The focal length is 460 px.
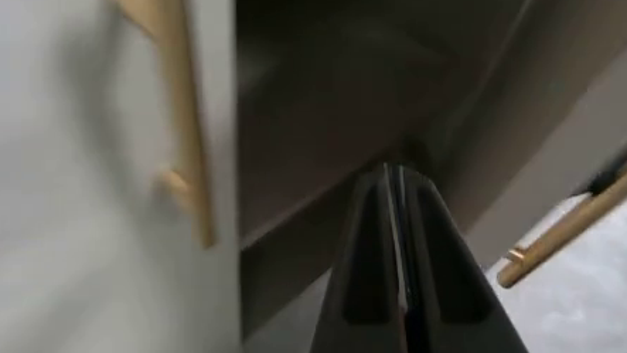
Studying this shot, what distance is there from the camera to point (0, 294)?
25.5cm

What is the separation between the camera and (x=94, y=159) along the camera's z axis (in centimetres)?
24.1

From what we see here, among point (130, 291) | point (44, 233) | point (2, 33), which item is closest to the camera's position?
point (2, 33)

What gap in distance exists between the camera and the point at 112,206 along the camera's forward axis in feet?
0.894

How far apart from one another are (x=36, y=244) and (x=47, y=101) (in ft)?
0.287

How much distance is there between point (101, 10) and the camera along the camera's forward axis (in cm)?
19.4

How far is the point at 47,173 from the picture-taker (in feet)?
0.745

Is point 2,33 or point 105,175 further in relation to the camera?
point 105,175

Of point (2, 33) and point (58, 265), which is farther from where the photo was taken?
point (58, 265)

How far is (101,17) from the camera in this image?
0.642 feet

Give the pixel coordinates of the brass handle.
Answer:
(180, 101)

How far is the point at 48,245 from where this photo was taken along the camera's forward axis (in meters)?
0.257

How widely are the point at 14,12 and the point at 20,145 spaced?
2.32 inches

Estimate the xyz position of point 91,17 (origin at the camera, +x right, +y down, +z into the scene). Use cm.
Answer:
(-8.6, -6.2, 19.3)

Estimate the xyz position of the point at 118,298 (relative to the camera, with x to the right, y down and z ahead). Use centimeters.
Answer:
(-13.8, 8.7, 33.9)

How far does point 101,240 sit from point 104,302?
7.0 cm

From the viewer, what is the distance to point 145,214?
0.299 meters
